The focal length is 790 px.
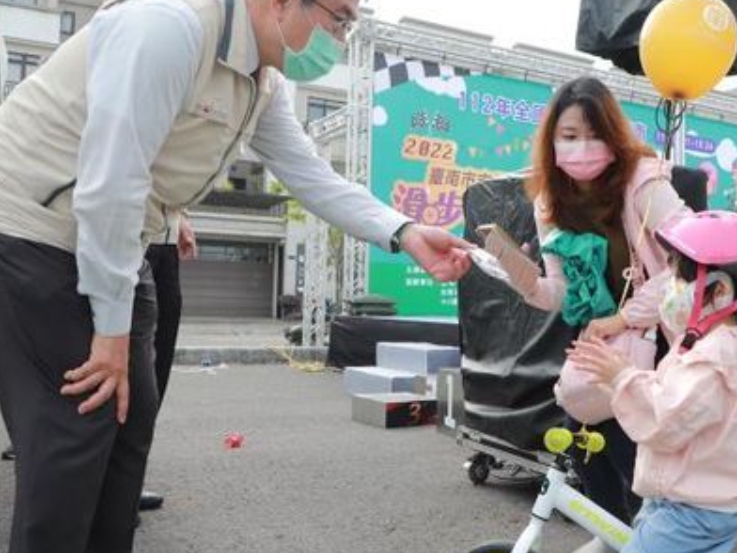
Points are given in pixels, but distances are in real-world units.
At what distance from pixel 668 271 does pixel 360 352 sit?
20.6 ft

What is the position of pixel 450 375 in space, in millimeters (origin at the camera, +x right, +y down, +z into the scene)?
(375, 451, 3574)

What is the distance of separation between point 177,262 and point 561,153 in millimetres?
1350

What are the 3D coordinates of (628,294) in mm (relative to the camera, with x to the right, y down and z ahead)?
(713, 49, 2109)

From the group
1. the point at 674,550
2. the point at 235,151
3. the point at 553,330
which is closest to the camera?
the point at 674,550

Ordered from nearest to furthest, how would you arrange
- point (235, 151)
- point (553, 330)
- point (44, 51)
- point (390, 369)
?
point (235, 151), point (553, 330), point (390, 369), point (44, 51)

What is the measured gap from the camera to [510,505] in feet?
9.76

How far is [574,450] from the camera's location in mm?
2275

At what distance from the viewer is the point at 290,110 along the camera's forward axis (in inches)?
83.3

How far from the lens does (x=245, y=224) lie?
24882 millimetres

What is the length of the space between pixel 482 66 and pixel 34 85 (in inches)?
344

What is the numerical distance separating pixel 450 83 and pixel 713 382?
8.48 metres

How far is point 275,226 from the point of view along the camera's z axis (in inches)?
986

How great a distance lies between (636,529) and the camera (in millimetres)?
1602

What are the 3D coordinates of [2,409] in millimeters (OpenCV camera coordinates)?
(-737, 269, 1660)

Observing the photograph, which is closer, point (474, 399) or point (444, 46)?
point (474, 399)

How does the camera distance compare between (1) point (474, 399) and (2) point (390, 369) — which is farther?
(2) point (390, 369)

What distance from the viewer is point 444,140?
956cm

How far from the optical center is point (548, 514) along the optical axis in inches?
65.7

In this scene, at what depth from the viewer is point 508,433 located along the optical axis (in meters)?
2.86

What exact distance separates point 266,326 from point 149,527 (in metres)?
16.8

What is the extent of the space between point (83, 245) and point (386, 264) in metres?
7.77

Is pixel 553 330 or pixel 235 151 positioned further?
pixel 553 330
